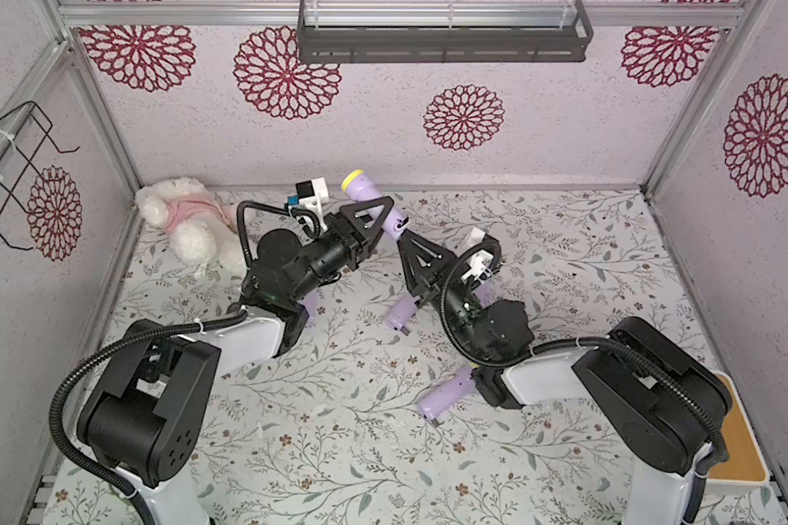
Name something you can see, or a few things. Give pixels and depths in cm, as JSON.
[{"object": "white plush toy pink", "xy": [205, 229], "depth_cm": 93.3}]
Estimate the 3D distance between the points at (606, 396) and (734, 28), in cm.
79.1
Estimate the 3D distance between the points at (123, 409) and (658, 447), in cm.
49.5
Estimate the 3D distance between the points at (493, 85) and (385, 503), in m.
0.78
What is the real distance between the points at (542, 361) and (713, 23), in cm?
73.4
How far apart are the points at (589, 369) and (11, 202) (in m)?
0.79
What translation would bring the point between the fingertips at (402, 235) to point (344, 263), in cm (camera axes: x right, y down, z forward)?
-8.4, 4.1, -3.2
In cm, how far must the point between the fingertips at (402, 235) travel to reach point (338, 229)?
10.7
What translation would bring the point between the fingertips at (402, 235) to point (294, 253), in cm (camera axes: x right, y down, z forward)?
-14.2, 2.4, -12.4
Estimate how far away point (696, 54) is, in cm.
102.9
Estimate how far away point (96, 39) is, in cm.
98.8
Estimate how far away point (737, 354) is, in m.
1.01
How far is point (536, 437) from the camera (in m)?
0.88
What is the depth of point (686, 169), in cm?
117.4
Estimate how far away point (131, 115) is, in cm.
112.0
